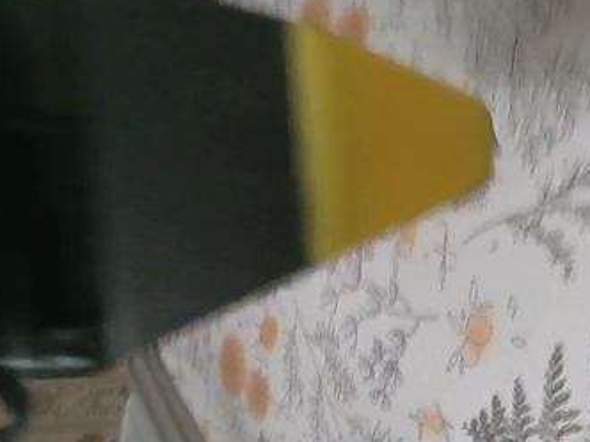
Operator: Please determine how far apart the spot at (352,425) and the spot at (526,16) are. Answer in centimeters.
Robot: about 18.6 centimetres
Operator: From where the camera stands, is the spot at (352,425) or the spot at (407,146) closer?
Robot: the spot at (407,146)
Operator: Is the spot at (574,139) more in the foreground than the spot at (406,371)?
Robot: yep
